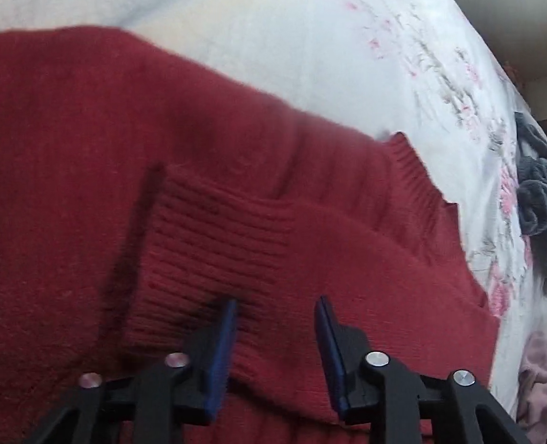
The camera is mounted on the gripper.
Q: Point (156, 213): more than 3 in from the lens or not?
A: Yes.
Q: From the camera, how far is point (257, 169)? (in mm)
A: The depth is 135 mm.
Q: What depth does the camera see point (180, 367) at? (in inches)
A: That's 2.6 in.
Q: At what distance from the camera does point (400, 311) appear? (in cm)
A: About 17.3 cm from the camera.
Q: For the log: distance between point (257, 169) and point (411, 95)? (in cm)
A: ~27.1 cm
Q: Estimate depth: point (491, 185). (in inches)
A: Roughly 16.1 in.
